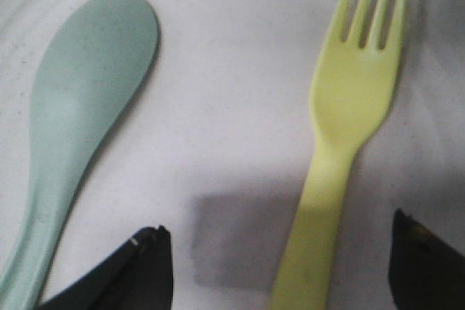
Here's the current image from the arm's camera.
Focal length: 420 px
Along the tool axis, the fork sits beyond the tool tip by 3.8 cm.
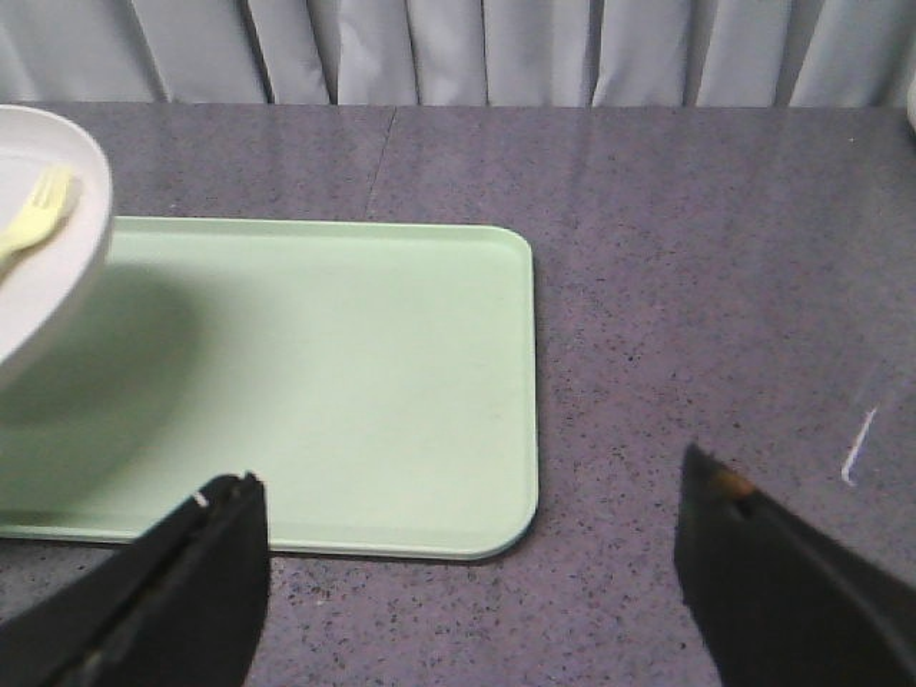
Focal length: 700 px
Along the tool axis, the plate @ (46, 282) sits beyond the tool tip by 22.7 cm.
